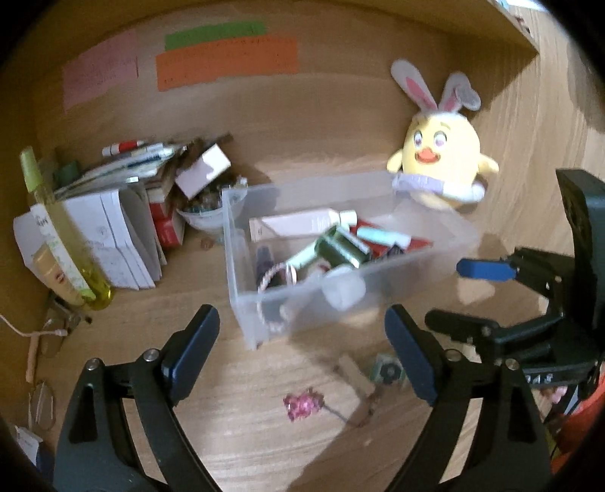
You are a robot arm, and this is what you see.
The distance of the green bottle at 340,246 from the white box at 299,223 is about 8.8 centimetres.
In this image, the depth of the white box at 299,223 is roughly 30.2 centimetres.
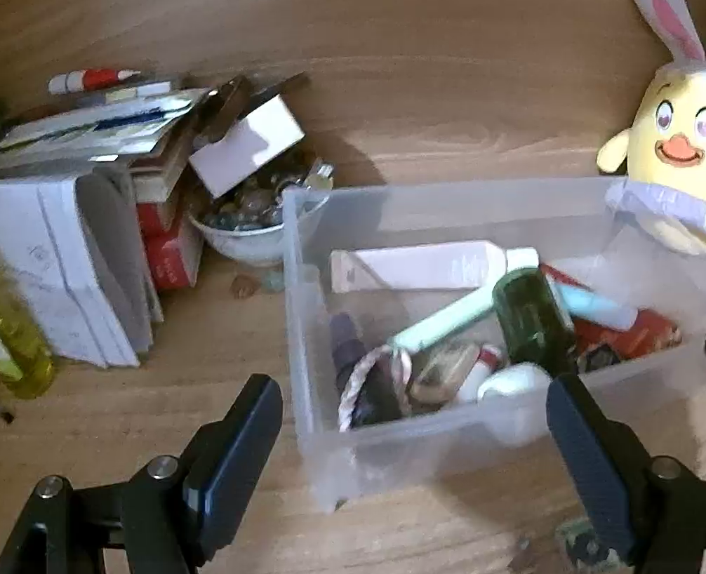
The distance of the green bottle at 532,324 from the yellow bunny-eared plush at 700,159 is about 21.7 centimetres.
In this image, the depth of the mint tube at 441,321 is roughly 25.0 centimetres.
